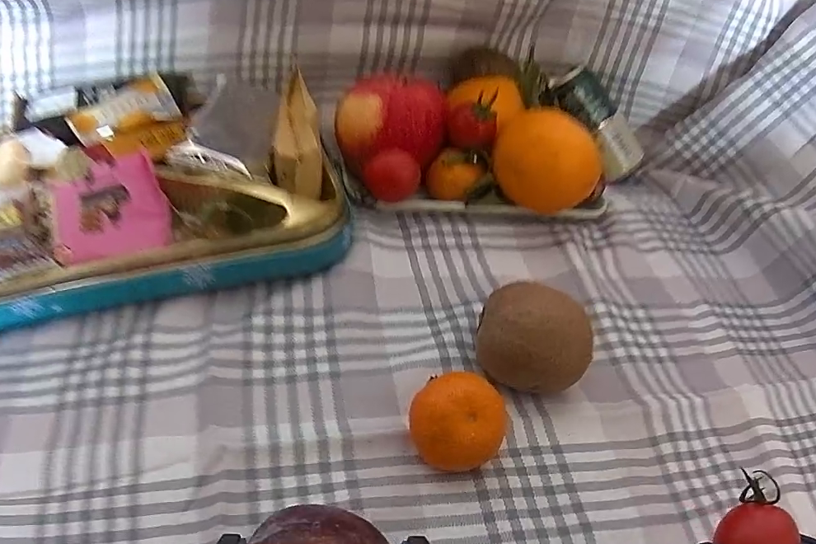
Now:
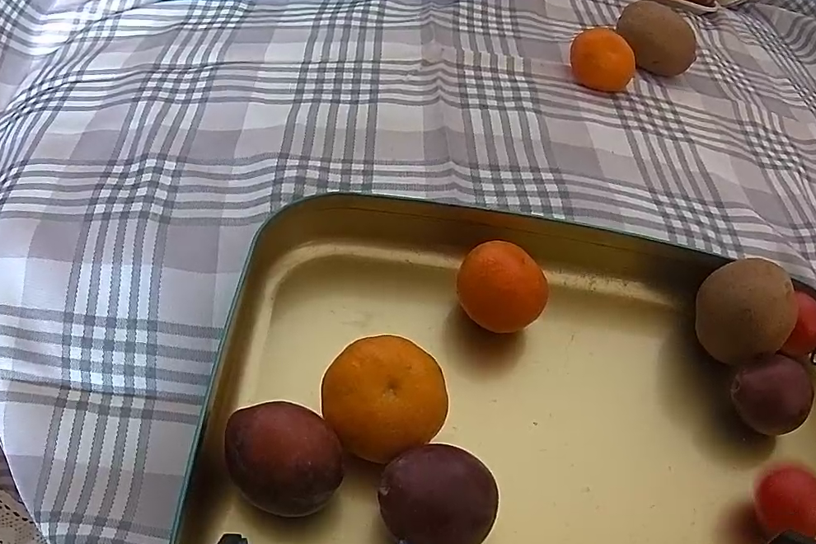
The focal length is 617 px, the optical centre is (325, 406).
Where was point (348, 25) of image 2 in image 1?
[101, 399]
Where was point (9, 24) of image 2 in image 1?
out of view
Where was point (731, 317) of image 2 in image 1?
out of view
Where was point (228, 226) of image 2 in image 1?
out of view
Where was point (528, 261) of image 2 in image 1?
out of view
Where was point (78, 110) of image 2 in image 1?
out of view
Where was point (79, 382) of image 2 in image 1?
out of view
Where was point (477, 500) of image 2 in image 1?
out of view
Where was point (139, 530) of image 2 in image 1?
out of view
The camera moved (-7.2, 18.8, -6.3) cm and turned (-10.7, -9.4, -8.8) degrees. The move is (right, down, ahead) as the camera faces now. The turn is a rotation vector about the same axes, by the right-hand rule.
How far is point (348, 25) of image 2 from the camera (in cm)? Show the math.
Match in image 1: (101, 399)
Lens distortion: too large to triangulate
Depth ≈ 36.1 cm
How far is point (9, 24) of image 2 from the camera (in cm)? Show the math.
Match in image 1: out of view, so can't triangulate
Depth ≈ 35.1 cm
